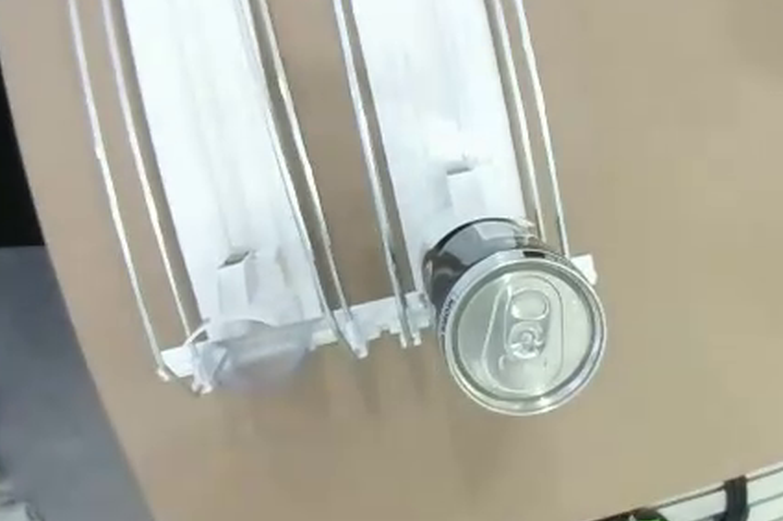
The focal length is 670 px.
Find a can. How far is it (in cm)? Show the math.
Location: (519, 315)
Opposite edges: (440, 339), (593, 288)
Span in pixels = √((593 - 440)² + (339 - 288)²) = 161 px
True span ≈ 5.2 cm
Distance = focal length × true span / span in pixels = 670 × 5.2 / 161 = 21.6 cm
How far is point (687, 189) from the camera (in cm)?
34.6
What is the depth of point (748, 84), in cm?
32.7
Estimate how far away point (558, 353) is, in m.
0.216
